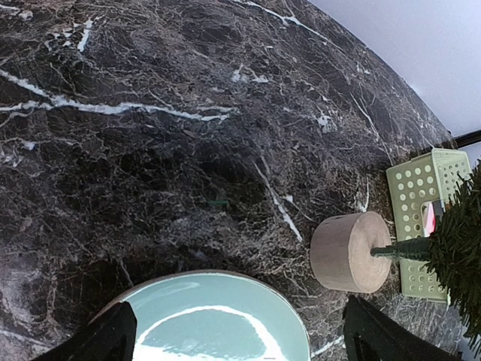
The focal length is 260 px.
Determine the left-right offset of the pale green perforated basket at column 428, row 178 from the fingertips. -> 24.8 cm right
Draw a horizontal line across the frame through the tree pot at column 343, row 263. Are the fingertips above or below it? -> below
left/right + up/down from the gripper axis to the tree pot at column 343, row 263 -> 8.9 cm right and 5.6 cm down
